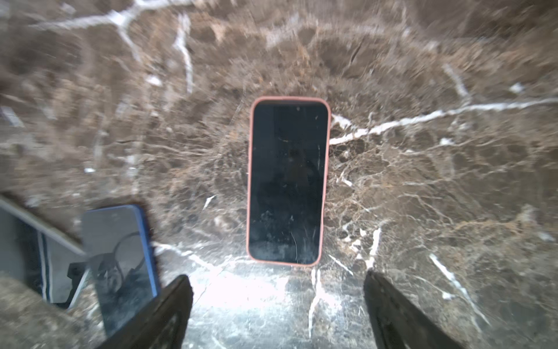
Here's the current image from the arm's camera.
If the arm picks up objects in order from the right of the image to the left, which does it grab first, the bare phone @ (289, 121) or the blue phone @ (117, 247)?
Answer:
The bare phone.
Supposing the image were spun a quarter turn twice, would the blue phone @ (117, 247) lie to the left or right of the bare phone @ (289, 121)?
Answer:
Right.
